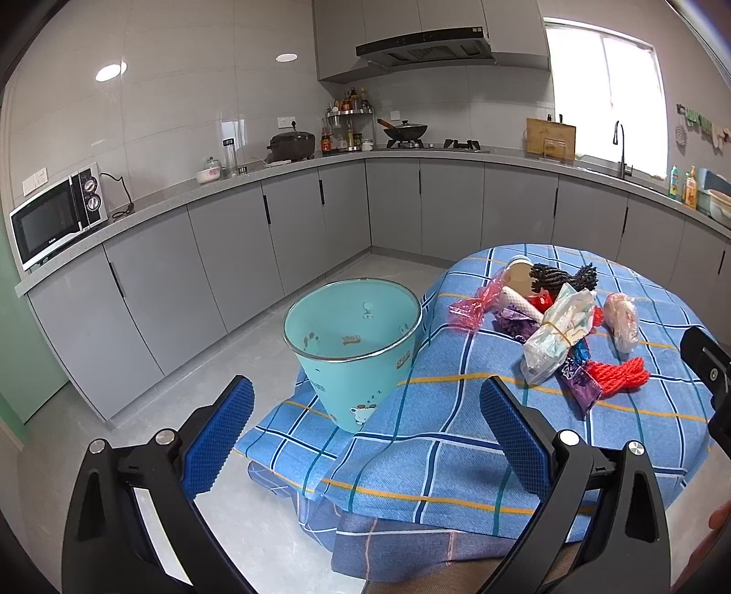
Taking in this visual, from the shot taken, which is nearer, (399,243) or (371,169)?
(371,169)

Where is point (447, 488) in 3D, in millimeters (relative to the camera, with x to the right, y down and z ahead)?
(77, 175, 214)

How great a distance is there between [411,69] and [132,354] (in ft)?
8.576

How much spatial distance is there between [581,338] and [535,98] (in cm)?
202.2

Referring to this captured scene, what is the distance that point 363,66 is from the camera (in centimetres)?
156.5

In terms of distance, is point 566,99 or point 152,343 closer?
point 152,343

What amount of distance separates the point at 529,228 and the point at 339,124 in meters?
1.743

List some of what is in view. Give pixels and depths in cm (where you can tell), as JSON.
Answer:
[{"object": "wok", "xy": [405, 133], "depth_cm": 167.0}, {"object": "microwave", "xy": [55, 214]}, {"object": "teal bin", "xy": [355, 352]}]

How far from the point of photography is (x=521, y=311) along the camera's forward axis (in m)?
0.325

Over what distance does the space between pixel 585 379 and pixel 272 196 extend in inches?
55.19

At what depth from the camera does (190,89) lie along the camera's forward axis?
109.6 cm

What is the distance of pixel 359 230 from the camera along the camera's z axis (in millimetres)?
1929

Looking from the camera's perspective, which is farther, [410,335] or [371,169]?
[371,169]

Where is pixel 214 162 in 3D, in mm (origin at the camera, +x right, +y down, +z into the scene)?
(-883, -812, 1340)

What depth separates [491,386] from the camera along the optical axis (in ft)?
0.317

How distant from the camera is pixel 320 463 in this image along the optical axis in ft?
1.448

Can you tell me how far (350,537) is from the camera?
0.733ft

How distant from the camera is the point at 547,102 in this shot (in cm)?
127.3
